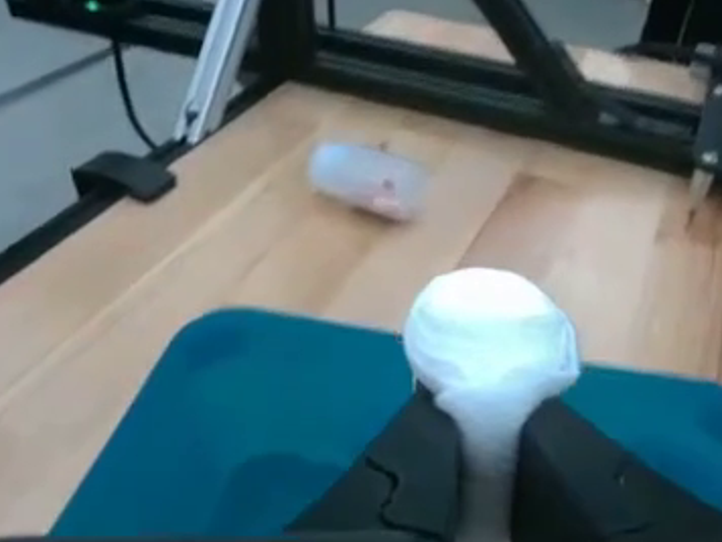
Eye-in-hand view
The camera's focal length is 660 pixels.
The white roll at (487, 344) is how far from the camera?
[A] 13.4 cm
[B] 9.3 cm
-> B
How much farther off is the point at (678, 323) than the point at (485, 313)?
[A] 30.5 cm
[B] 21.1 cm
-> B
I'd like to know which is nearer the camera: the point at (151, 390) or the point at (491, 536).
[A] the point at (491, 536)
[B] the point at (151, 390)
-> A
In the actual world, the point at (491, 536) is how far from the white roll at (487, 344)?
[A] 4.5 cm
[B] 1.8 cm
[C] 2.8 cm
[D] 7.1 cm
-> C
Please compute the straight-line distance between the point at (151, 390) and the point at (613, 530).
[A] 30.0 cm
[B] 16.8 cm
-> B
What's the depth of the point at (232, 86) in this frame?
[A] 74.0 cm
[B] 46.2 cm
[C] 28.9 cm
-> B
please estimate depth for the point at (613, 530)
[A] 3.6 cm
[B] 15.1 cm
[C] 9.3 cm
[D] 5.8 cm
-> D
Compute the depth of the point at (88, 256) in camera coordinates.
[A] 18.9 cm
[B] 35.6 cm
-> B
